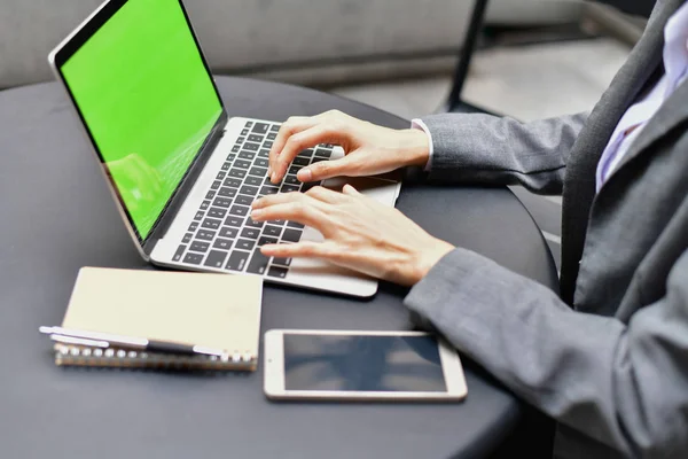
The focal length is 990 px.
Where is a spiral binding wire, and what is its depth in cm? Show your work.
Pixel: (148, 359)
Edges: (56, 355), (256, 364)
Size in the image = sqrt((256 - 56)^2 + (364 - 355)^2) = 200 px
Actual size: about 17.4 cm
Distance = focal length * actual size / size in the image = 990 * 17.4 / 200 = 86.1 cm
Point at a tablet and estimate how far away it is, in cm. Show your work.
Pixel: (360, 366)
Edges: (266, 362), (461, 371)
Size in the image = sqrt((461 - 266)^2 + (371 - 362)^2) = 195 px
Actual size: about 17.2 cm
Distance = focal length * actual size / size in the image = 990 * 17.2 / 195 = 87.3 cm
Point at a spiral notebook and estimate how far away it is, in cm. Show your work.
Pixel: (164, 318)
Edges: (65, 316), (258, 320)
Size in the image = sqrt((258 - 65)^2 + (320 - 316)^2) = 193 px
Actual size: about 17.4 cm
Distance = focal length * actual size / size in the image = 990 * 17.4 / 193 = 89.3 cm
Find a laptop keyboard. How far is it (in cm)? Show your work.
Pixel: (233, 208)
Edges: (215, 267), (279, 124)
Size in the image = sqrt((279 - 215)^2 + (267 - 124)^2) = 157 px
Actual size: about 15.9 cm
Distance = focal length * actual size / size in the image = 990 * 15.9 / 157 = 100.3 cm
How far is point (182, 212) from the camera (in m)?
1.003
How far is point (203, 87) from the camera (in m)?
1.125
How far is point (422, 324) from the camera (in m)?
0.907
